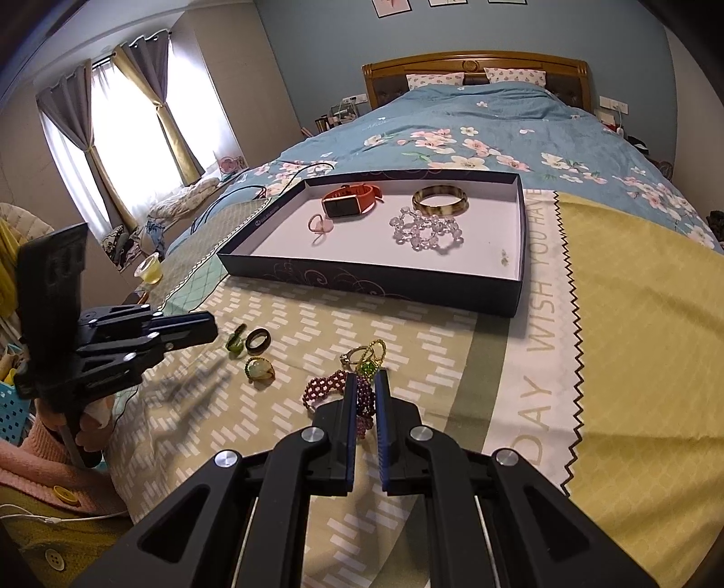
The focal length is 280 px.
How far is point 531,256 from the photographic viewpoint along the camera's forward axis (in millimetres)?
202

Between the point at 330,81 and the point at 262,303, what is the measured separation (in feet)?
9.15

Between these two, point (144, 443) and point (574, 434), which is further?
point (144, 443)

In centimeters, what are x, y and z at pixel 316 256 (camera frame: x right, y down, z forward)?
(-4.7, -5.8, 27.4)

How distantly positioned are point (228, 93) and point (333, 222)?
8.465 feet

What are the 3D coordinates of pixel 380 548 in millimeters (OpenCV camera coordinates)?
(8, 112, 97)

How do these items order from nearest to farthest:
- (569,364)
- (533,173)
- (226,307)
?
(569,364) → (226,307) → (533,173)

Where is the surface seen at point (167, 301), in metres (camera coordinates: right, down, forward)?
(-0.261, -0.015, 0.304)

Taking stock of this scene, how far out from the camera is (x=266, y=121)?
2133 millimetres

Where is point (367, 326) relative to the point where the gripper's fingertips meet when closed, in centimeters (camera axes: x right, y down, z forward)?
(0.2, -2.7, 6.7)

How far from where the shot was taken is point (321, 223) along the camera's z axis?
29.9cm

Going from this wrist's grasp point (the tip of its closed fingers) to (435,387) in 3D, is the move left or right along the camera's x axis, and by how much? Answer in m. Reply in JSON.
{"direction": "right", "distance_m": 0.040}

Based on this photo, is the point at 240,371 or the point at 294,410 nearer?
the point at 294,410

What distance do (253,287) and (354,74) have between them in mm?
2630

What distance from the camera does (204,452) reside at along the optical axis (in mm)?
152

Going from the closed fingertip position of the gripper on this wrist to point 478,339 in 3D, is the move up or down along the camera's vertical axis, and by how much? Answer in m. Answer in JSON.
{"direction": "up", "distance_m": 0.020}

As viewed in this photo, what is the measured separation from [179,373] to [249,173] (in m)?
1.15

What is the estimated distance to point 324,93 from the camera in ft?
6.83

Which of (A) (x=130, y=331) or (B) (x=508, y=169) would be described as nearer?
(A) (x=130, y=331)

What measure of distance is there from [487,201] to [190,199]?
7.546 ft

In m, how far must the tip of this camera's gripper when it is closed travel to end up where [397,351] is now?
0.05

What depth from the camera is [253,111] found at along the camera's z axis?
1964 mm

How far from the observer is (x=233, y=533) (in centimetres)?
4.5

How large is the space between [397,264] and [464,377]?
0.385 feet

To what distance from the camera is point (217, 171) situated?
7.123 feet

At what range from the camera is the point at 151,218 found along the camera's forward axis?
1.69 m

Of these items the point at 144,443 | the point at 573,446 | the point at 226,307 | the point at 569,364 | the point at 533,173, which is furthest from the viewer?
the point at 533,173
